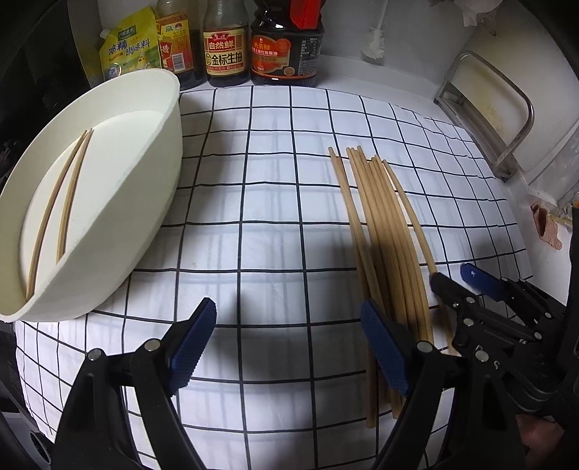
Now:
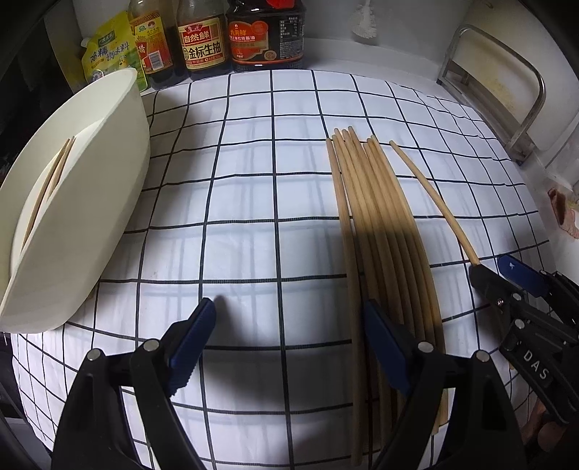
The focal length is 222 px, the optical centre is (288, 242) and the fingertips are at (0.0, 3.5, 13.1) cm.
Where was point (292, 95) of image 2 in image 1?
[309, 112]
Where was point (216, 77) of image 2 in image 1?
[239, 87]
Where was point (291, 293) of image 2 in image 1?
[314, 281]
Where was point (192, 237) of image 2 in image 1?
[229, 233]
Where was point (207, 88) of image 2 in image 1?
[231, 97]
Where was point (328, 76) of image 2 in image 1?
[340, 96]
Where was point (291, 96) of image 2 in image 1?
[308, 113]
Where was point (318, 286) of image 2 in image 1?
[335, 276]
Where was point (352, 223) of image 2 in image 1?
[362, 228]
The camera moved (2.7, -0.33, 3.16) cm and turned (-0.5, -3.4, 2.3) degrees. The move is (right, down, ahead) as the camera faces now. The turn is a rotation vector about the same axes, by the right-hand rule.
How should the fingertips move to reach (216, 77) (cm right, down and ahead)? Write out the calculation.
In image 1: (239, 87)
Lens distortion: too large to triangulate
Depth ≈ 18.9 cm
Right of the camera ≈ -8.1 cm
Down from the camera ≈ -18.6 cm
From the fingertips = (right, down, depth) - fingertips = (-8.1, -18.6, 18.9) - (0.0, 3.5, 13.1) = (-8.1, -22.1, 5.8) cm
If I closed now, would that point be between the fingertips? no
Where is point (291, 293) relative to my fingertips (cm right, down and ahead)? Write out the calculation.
In image 1: (314, 281)
Lens distortion: small
Without the rotation = (314, 281) rotated by (0.5, 3.4, -2.3) degrees = (329, 278)
Parallax in x = 329 - 291 = 38 px
Pixels from centre = 329 - 288 = 41 px
Depth = (focal length · move right - pixels from centre · move ahead) / parallax = (222 · 2.7 - 41 · 3.16) / 38 = (599.4 - 129.56) / 38 = 469.84 / 38 = 12.4 cm
Right of the camera = (x - centre x) · depth / focal length = (291 - 288) · 12.4 / 222 = 0.2 cm
Down from the camera = (y - centre y) · depth / focal length = (293 - 242) · 12.4 / 222 = 2.8 cm
From the fingertips = (right, down, depth) - fingertips = (0.2, 2.8, 12.4) - (0.0, 3.5, 13.1) = (0.2, -0.7, -0.7) cm
If I closed now, would that point be between the fingertips? yes
